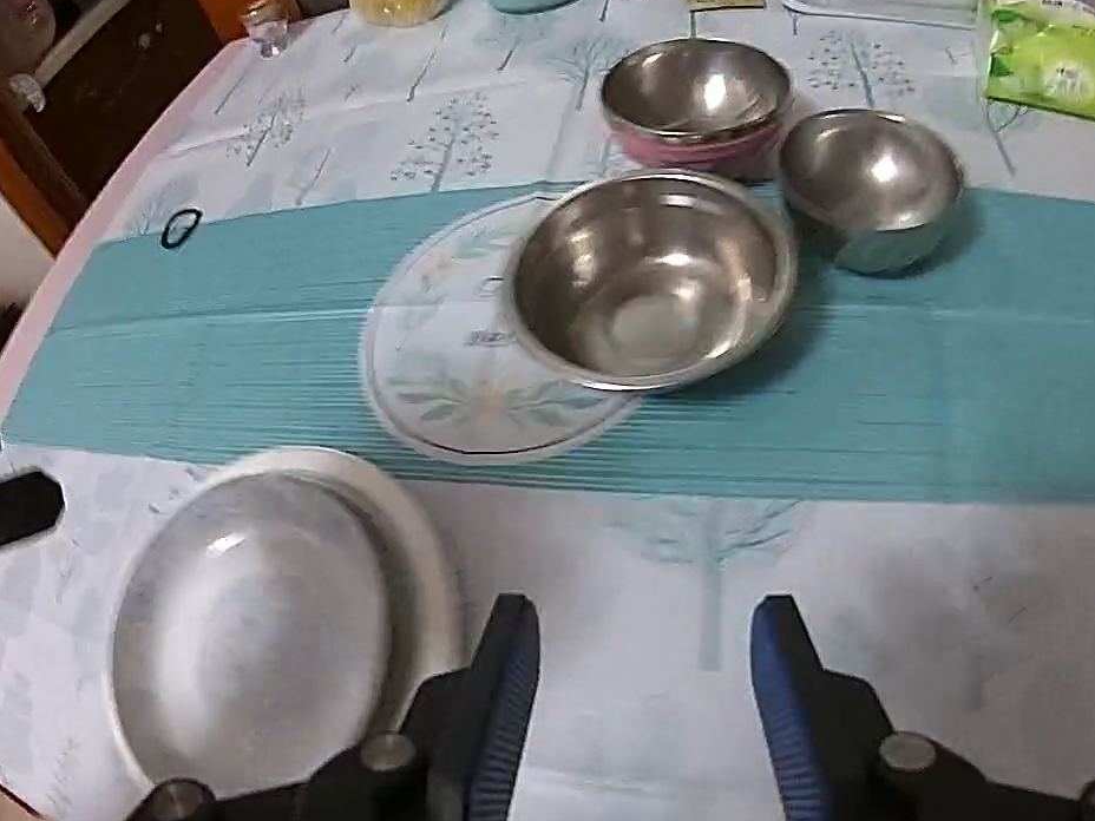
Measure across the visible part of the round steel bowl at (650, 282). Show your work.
Real span ~ 14.7 cm
Edge pixels: (505, 281), (794, 281)
Span in the image = 794 - 505 = 289 px
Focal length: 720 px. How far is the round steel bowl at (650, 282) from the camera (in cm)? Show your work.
Depth = focal length * real span / span in the image = 720 * 14.7 / 289 = 36.6 cm
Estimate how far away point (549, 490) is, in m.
0.354
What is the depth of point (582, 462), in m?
0.360
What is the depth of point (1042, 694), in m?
0.268
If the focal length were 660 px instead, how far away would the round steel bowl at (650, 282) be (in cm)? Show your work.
Depth = focal length * real span / span in the image = 660 * 14.7 / 289 = 33.6 cm
